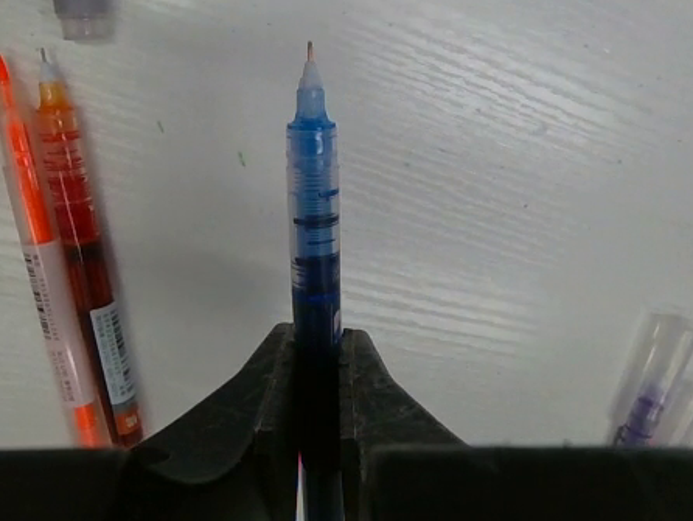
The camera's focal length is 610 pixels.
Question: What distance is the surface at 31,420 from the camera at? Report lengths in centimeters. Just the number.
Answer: 17.6

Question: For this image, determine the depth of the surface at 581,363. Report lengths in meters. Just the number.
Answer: 0.208

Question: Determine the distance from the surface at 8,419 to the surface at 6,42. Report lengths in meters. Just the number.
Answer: 0.104

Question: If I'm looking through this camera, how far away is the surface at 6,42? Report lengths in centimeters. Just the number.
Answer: 14.3

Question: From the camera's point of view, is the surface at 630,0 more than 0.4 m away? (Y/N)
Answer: N

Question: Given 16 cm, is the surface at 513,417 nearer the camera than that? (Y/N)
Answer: N

